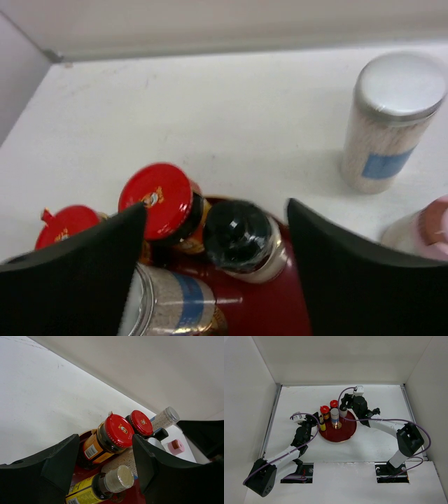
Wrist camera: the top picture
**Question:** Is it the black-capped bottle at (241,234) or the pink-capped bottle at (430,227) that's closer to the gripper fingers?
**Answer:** the black-capped bottle

